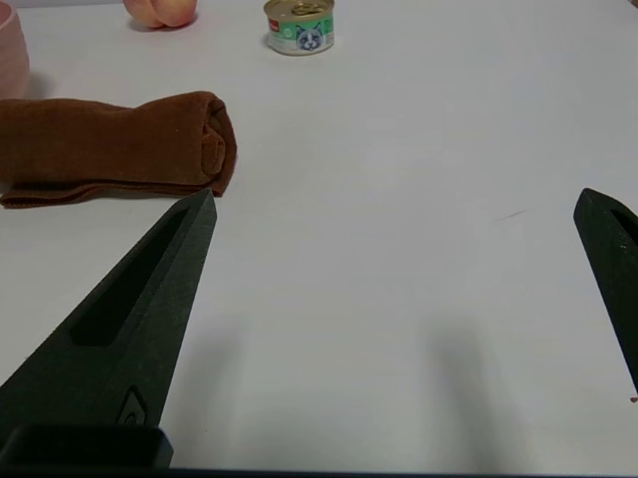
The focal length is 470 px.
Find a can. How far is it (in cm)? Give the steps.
Pixel: (299, 23)
Edge pixels: (268, 24), (333, 24)
Size in the image = 333 - 268 = 65 px
True size ≈ 6.1 cm
Depth = focal length * true size / size in the image = 470 * 6.1 / 65 = 44.1 cm
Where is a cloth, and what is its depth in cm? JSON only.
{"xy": [82, 145], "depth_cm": 27.1}
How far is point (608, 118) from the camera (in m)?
0.344
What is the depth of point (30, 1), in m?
0.597
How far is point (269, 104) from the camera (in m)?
0.382
